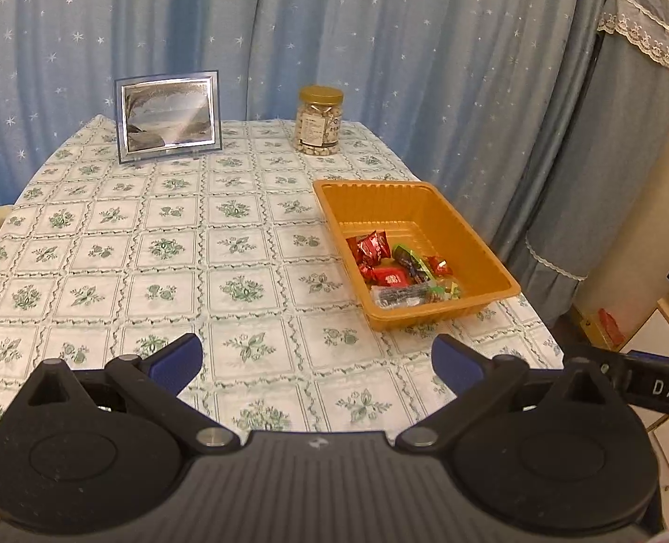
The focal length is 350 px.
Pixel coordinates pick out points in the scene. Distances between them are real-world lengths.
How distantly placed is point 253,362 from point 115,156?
56.6cm

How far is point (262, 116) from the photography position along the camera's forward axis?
895 mm

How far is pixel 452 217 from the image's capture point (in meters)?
0.511

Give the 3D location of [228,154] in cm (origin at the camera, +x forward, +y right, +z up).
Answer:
(67.3, -21.7, 23.9)

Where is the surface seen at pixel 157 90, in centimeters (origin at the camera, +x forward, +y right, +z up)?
(55.5, -34.4, 35.0)

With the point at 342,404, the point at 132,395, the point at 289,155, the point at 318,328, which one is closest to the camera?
the point at 132,395

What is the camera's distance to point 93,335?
0.320 metres

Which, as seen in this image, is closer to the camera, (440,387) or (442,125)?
(440,387)

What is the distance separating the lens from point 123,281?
38.6 centimetres

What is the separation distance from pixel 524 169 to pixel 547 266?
16.23 inches

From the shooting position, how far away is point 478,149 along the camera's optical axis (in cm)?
126.9

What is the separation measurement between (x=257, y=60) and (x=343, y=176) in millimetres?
429

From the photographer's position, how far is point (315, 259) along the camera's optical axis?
0.482 m

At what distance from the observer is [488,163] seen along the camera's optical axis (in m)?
1.306

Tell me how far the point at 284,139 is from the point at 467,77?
626 mm

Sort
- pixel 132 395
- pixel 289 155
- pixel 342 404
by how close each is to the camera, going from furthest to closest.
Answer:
pixel 289 155
pixel 342 404
pixel 132 395

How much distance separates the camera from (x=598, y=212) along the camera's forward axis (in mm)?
1053

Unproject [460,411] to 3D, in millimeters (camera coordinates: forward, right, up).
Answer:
(71, 28, -32)

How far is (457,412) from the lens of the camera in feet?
0.232

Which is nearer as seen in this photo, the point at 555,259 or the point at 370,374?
the point at 370,374

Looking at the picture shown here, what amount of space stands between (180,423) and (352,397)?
0.951 feet

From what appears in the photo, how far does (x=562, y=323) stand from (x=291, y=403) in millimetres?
1673

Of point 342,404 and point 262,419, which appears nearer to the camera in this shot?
point 262,419
